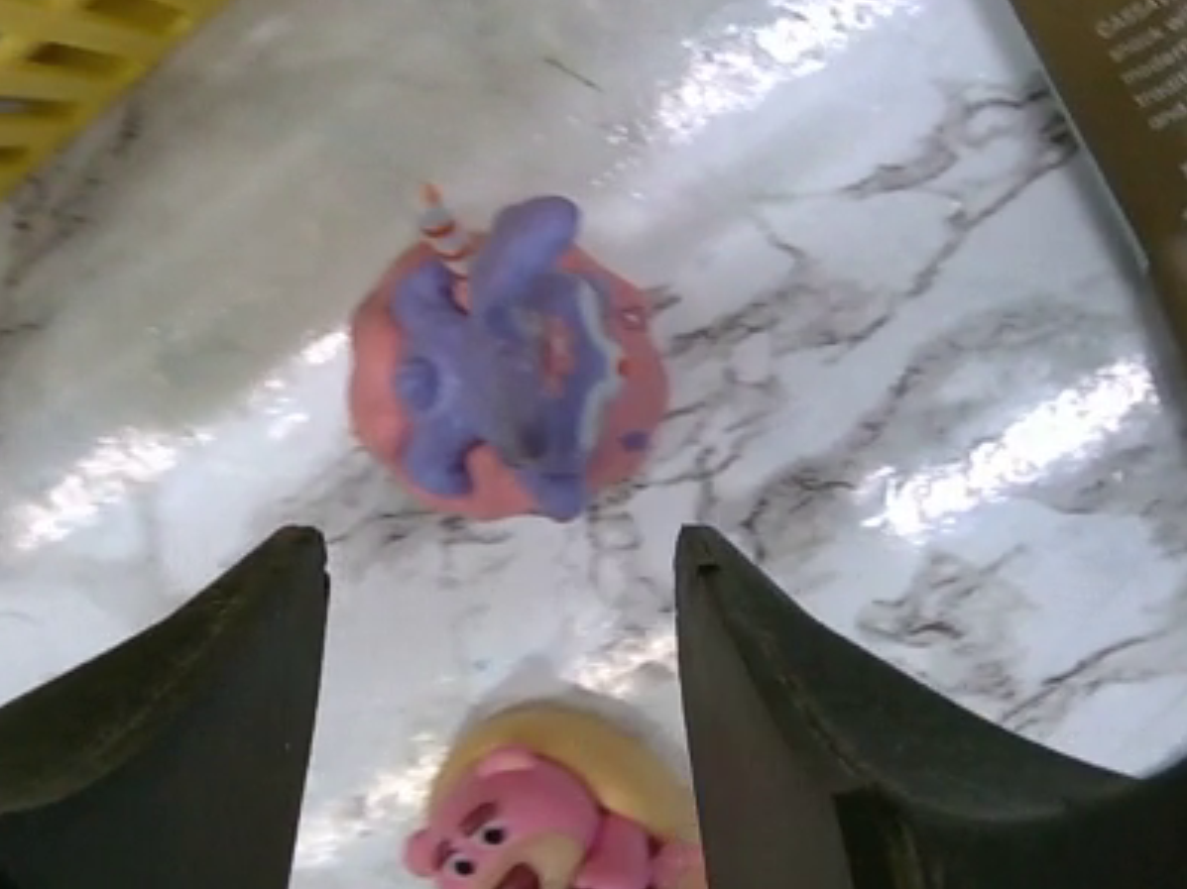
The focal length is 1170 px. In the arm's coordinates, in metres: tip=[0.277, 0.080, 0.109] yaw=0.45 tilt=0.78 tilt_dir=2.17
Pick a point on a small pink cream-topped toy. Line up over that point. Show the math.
Small pink cream-topped toy: at (450, 367)
Going straight down, the gripper lands at: (585, 449)
Error right in the image ≈ -0.018 m
Error up in the image ≈ 0.021 m
Image right, in the arm's axes = (cos(yaw), sin(yaw)) = (cos(0.45), sin(0.45)) = (0.900, 0.435)
Image up, in the arm's axes = (-sin(yaw), cos(yaw)) = (-0.435, 0.900)
Move = error right × image right + error up × image up = -0.018 × (0.900, 0.435) + 0.021 × (-0.435, 0.900) = (-0.025, 0.011) m
Target = tip + move = (0.277, 0.080) + (-0.025, 0.011) = (0.252, 0.091) m
Length of the move = √((-0.025)² + 0.011²) = 0.027 m
Lined up already (within 0.02 m)? 0.027 ≥ 0.02, so no
